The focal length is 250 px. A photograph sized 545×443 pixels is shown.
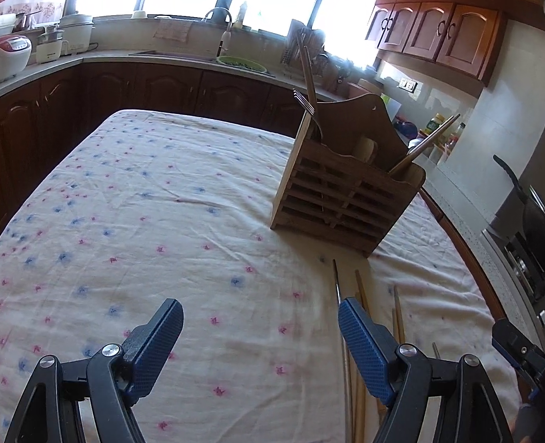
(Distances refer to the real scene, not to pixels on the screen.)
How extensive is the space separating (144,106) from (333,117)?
1232mm

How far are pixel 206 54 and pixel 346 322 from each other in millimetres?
1828

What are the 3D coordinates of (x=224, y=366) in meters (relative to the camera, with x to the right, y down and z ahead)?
(-0.035, 0.107, 0.158)

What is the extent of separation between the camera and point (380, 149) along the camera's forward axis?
28.5cm

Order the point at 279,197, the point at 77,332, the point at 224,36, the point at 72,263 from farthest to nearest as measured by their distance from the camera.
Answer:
1. the point at 224,36
2. the point at 279,197
3. the point at 72,263
4. the point at 77,332

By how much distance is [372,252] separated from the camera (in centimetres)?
33.1

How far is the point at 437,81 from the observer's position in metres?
1.110

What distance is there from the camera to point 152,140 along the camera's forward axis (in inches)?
14.77

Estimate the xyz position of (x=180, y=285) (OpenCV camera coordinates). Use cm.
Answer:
(-7.9, 5.5, 19.8)

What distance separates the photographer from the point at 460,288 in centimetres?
34.5

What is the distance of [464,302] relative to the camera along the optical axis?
1.046ft

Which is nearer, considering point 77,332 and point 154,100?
point 77,332

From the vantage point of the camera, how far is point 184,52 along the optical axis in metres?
1.351

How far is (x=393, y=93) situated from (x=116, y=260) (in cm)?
199.5

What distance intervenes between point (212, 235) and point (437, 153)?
1.124 meters

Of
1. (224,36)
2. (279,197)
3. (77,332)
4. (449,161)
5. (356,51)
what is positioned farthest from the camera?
(356,51)

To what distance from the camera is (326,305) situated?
236mm

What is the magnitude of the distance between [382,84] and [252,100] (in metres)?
1.225

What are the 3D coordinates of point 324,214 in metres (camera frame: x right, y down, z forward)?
(0.061, -0.008, 0.283)

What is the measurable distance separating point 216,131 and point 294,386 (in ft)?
1.493

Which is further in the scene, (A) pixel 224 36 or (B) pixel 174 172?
(A) pixel 224 36

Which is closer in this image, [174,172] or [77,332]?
[77,332]

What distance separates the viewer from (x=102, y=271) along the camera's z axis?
17.6cm
